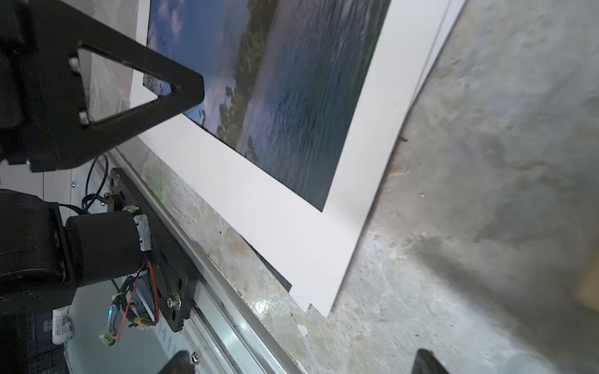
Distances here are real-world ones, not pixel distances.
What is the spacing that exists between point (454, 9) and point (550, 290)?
0.104 m

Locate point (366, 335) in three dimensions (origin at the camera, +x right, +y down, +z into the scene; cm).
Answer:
(3.5, 7.3, 15.9)

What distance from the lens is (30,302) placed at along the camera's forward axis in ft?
0.806

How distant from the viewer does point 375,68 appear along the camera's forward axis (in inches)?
5.71

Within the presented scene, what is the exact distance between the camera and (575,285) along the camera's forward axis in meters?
0.101

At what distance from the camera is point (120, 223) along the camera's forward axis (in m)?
0.300

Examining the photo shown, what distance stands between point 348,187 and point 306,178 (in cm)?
2.9

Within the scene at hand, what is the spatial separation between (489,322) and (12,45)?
21.6cm

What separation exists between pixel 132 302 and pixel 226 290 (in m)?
0.159

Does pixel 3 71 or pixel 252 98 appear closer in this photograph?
pixel 3 71

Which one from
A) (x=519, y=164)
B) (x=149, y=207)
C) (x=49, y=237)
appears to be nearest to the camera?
(x=519, y=164)

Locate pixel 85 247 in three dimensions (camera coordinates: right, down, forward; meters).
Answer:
(-0.191, 0.050, 0.277)

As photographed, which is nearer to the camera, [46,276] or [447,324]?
[447,324]

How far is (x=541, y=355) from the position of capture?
0.357 ft

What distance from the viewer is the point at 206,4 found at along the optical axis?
235 millimetres

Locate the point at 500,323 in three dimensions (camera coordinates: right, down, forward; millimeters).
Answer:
(78, 50, 117)

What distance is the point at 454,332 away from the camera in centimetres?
12.9

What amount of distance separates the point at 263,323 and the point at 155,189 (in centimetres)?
18.5

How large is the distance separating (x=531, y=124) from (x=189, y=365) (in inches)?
5.28

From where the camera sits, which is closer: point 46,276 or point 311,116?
point 311,116

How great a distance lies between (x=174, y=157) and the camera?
0.285m

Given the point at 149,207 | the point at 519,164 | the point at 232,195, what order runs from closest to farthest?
the point at 519,164 < the point at 232,195 < the point at 149,207

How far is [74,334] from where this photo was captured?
0.619 meters
